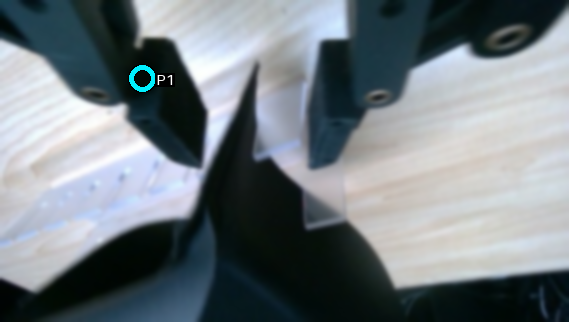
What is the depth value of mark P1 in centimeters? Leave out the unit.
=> 7.6
